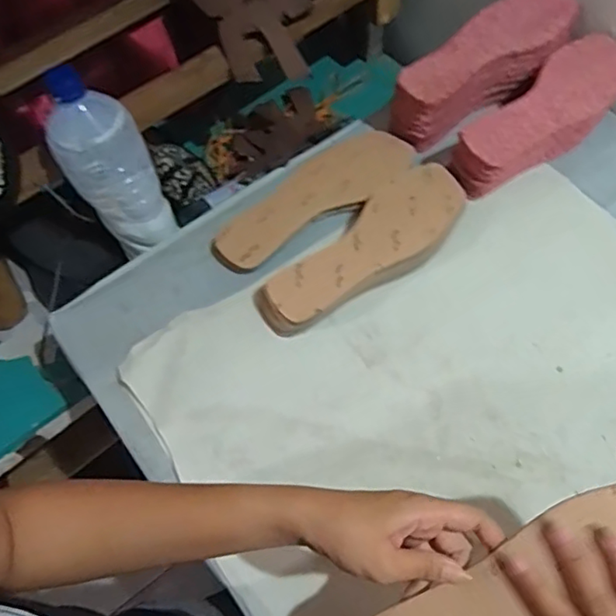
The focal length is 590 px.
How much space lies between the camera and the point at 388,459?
54.1cm

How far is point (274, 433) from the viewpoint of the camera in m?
0.557

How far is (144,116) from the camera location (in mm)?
728

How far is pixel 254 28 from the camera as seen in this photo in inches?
29.44

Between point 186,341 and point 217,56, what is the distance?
36.4 cm

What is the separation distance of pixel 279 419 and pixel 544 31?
20.88 inches

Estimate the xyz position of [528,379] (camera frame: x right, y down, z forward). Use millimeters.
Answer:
(220, 71, 567)

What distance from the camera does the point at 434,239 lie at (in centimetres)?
61.0

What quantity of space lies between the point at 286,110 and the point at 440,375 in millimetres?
548

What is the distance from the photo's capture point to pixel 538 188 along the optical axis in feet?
2.239

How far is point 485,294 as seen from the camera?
61.4 cm

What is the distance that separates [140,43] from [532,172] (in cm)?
57.0

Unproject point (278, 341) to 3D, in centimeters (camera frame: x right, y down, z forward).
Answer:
(-2.9, 3.5, 60.4)

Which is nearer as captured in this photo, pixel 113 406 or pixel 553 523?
pixel 553 523

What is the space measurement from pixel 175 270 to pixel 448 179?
1.036ft

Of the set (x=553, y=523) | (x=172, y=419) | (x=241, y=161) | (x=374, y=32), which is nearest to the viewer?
(x=553, y=523)

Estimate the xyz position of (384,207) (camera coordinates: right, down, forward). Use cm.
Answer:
(8.2, -10.5, 62.8)

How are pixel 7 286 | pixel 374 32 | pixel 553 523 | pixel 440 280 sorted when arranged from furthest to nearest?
1. pixel 374 32
2. pixel 7 286
3. pixel 440 280
4. pixel 553 523

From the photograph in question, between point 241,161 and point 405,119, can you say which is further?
point 241,161

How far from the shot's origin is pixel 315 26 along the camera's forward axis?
80.5 centimetres

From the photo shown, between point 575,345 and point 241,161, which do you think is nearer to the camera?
point 575,345

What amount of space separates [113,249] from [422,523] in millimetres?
590

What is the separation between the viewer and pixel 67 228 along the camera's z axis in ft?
2.579
